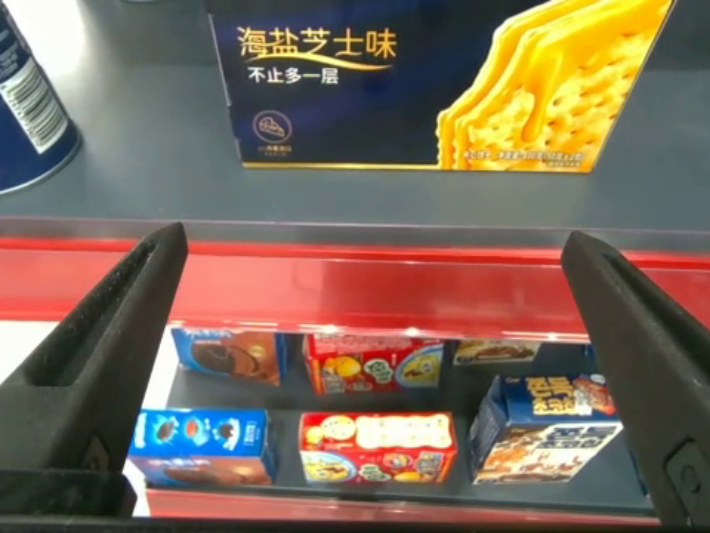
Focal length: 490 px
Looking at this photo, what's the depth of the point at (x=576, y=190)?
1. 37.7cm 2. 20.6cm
2
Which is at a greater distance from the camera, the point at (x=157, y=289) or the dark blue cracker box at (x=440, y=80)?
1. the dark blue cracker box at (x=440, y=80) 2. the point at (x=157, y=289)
1
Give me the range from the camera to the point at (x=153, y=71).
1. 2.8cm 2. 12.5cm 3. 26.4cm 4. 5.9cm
3
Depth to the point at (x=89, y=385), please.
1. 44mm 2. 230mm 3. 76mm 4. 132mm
3
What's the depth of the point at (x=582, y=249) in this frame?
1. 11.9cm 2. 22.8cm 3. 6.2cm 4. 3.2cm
1
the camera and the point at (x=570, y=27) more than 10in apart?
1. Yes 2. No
2
